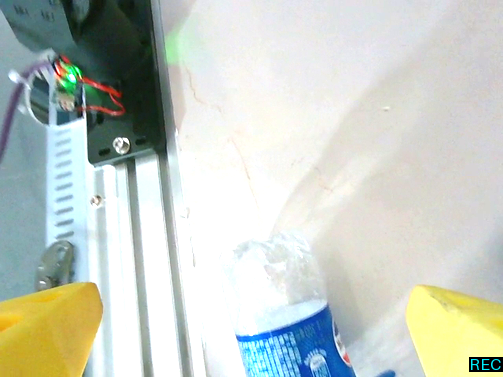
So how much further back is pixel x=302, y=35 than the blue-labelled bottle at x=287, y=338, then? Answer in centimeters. Approximately 10.5 centimetres
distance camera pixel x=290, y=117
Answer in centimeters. Approximately 23.9 centimetres
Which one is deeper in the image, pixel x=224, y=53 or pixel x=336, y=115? Pixel x=224, y=53
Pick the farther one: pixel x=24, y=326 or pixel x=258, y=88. Pixel x=258, y=88
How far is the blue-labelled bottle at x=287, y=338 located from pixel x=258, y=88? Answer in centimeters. Approximately 18.6 centimetres
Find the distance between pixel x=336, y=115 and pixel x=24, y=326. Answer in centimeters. Approximately 21.8 centimetres
